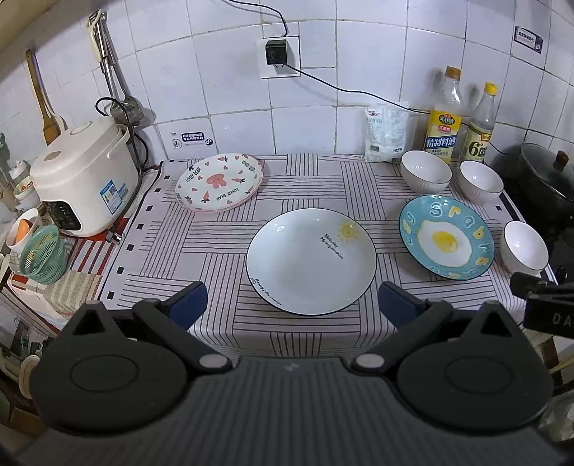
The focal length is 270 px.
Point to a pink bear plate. (219, 181)
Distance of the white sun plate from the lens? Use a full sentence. The camera is separated from the white sun plate by 0.447 m.
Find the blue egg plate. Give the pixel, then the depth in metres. (447, 238), 0.449 m
